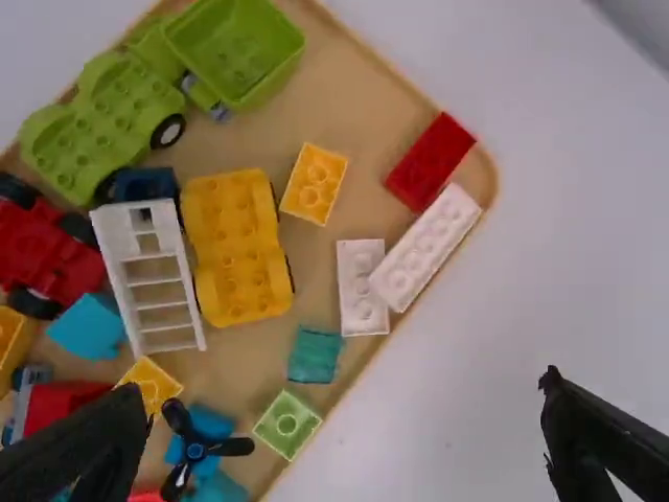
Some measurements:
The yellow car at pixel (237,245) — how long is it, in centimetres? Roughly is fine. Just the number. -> 10
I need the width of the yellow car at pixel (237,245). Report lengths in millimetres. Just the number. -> 53
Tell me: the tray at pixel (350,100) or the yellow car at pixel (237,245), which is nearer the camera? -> yellow car
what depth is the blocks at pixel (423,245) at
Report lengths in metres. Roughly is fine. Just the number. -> 0.28
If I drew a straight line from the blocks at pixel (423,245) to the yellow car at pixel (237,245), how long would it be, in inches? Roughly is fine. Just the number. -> 5
